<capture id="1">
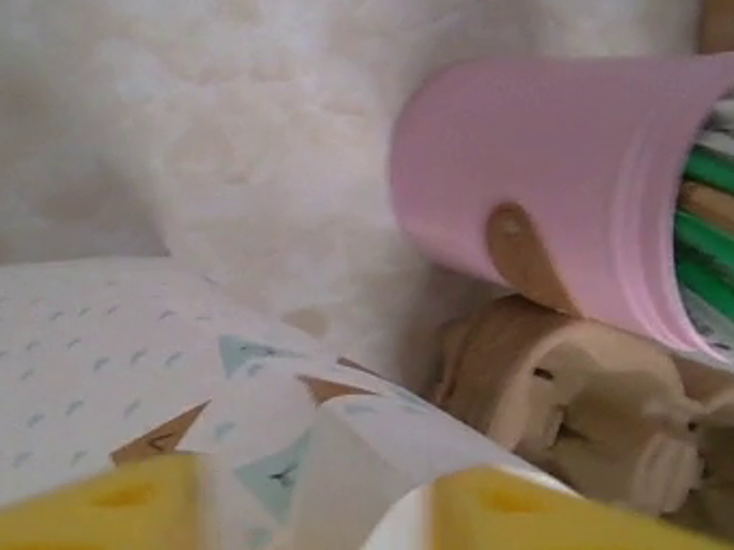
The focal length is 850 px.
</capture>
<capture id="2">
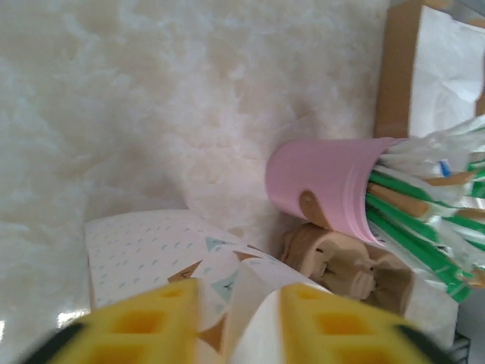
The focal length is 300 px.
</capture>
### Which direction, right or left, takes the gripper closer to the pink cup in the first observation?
Right

